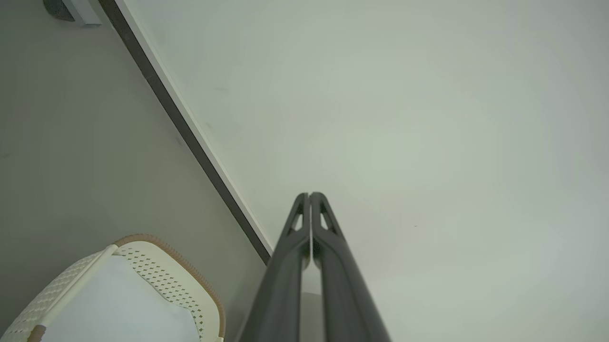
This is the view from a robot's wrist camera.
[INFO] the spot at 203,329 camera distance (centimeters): 42.8
